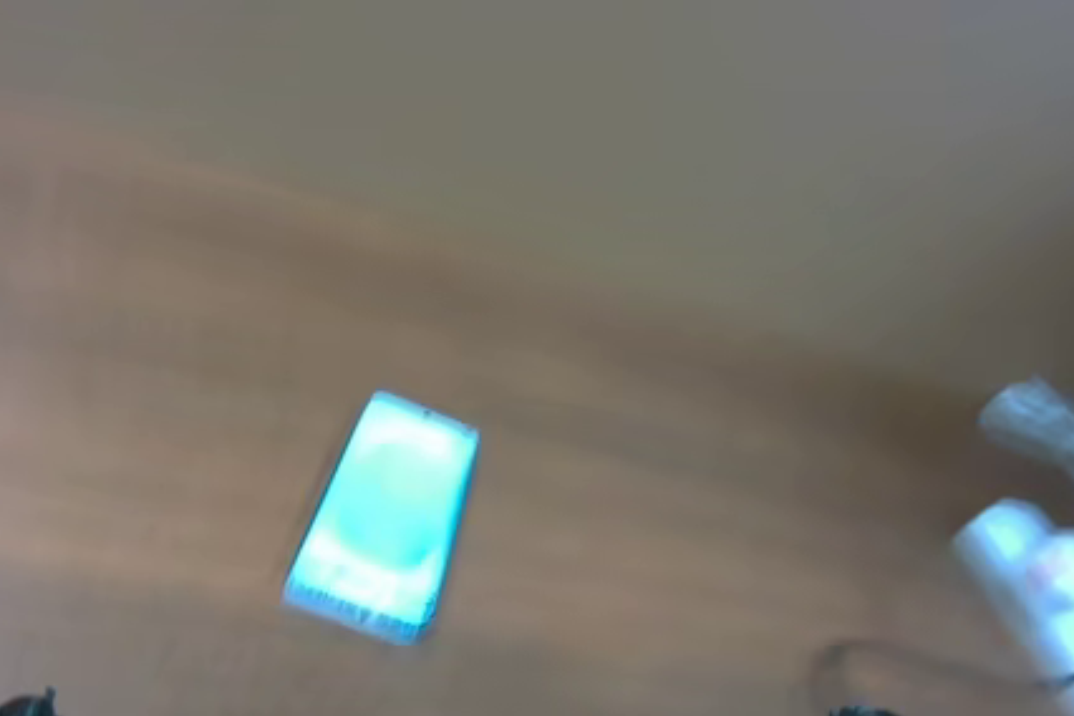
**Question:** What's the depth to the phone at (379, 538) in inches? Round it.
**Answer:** around 15 inches

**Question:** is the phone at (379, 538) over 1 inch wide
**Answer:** yes

